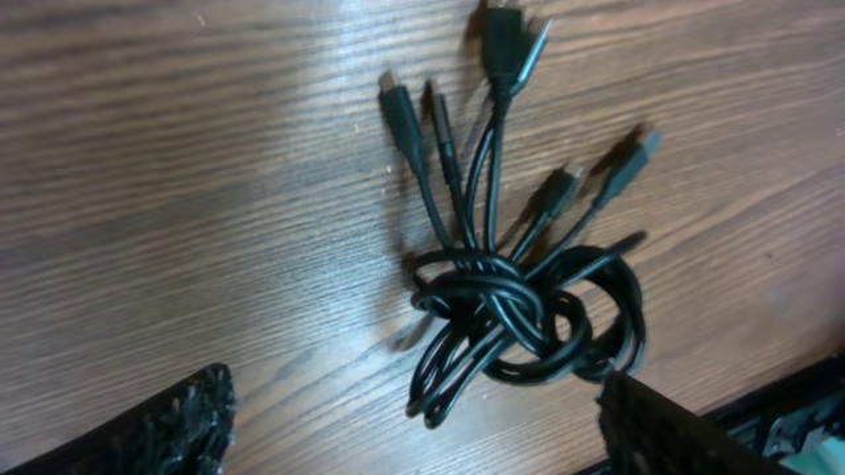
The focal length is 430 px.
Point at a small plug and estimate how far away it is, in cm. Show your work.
Location: (398, 106)
Edges: (386, 73), (420, 175)
Size in pixels = √((420 - 386)² + (175 - 73)²) = 108 px
Actual size ≈ 4.4 cm
Distance = focal length · actual size / size in pixels = 430 · 4.4 / 108 = 17.5 cm
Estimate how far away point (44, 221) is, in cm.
15.9
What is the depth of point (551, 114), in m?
0.201
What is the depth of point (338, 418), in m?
0.243
